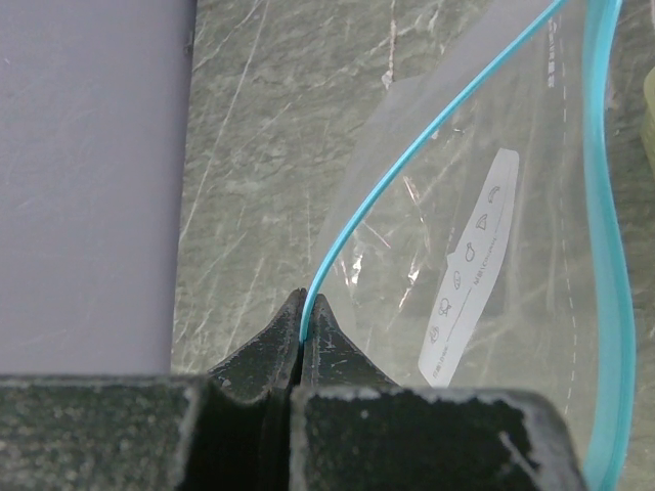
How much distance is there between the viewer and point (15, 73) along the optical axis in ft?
1.370

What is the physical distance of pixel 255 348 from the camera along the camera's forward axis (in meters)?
0.095

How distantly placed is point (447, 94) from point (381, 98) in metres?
0.069

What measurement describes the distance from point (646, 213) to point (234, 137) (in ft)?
1.399

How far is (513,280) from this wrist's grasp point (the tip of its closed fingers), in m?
0.263

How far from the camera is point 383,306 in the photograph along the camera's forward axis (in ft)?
1.232

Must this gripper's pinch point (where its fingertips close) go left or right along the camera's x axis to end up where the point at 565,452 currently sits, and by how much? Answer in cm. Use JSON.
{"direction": "right", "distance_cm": 2.3}

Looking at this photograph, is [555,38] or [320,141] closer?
[555,38]

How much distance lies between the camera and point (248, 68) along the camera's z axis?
0.544 meters

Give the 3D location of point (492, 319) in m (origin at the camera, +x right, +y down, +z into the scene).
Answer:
(0.134, 0.060, 0.358)

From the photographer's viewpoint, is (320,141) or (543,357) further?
(320,141)

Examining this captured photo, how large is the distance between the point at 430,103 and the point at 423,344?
231 millimetres

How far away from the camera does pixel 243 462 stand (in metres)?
0.050

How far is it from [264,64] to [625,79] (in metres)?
0.373

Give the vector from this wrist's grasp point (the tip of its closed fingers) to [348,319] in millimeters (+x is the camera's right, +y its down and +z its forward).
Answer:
(24, 45, 231)

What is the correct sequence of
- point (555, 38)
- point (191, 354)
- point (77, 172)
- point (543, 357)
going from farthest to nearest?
point (191, 354), point (77, 172), point (555, 38), point (543, 357)

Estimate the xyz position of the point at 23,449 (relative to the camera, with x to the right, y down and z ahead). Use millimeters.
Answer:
(-22, 14, 31)

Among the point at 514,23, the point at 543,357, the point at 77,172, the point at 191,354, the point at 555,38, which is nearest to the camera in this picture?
the point at 543,357

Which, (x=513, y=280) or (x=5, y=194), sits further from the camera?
(x=5, y=194)

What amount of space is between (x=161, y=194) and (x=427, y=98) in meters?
0.348

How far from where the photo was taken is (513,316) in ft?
1.167

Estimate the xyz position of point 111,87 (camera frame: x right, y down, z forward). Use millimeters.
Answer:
(-250, -183, 509)

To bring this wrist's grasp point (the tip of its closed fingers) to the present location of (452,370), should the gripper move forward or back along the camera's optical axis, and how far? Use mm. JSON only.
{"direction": "forward", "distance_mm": 208}

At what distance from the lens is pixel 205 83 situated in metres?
0.573

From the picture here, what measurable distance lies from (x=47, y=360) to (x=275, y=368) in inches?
17.89

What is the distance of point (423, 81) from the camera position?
43.8cm

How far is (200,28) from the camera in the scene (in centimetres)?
59.2
